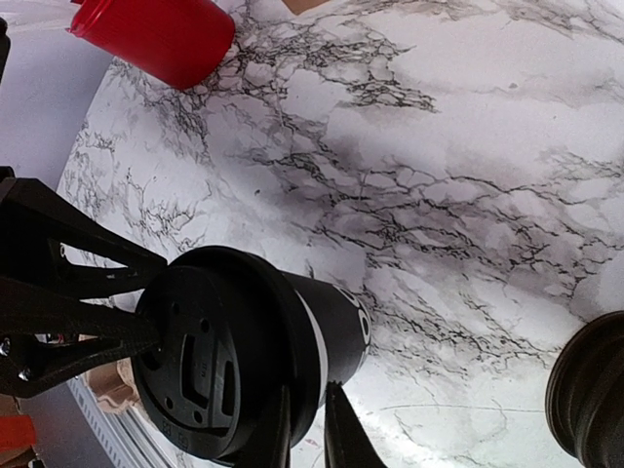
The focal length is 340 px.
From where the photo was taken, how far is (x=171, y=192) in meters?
0.314

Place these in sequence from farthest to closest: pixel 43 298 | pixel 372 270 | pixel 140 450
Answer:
pixel 140 450, pixel 372 270, pixel 43 298

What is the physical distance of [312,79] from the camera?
0.250 metres

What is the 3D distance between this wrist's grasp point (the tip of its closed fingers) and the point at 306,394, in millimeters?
3

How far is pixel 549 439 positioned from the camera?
5.21 inches

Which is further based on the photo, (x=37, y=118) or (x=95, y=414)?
(x=37, y=118)

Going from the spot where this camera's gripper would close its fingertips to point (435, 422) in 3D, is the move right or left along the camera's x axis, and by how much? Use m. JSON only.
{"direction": "right", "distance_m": 0.078}

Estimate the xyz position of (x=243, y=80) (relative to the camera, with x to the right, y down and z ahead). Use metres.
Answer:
(-0.056, -0.140, 0.289)

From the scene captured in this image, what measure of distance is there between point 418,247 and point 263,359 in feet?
0.428

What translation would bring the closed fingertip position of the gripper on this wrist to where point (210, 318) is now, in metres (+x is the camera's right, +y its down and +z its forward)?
(-0.031, -0.024, 0.007)

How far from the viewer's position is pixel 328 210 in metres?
0.227

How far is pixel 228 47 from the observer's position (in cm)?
30.8

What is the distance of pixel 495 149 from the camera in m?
0.177

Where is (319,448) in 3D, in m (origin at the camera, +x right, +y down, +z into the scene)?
(0.011, 0.150, 0.201)

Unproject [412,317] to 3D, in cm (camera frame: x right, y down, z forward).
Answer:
(6.4, 5.1, 18.8)

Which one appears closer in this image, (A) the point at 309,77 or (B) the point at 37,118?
(A) the point at 309,77

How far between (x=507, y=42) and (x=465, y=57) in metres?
0.034

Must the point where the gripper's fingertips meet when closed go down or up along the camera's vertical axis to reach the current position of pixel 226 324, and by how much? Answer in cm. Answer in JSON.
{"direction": "up", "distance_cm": 2.4}

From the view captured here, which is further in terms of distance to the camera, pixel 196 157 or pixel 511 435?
pixel 196 157

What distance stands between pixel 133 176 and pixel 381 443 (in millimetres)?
363

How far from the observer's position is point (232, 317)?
0.316 ft

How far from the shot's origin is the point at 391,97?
21.6cm

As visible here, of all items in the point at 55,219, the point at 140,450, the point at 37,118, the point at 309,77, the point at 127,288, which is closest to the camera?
the point at 55,219

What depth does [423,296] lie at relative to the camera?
187mm

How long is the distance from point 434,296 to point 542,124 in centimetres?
12.6

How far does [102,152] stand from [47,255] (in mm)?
362

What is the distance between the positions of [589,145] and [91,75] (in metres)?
0.683
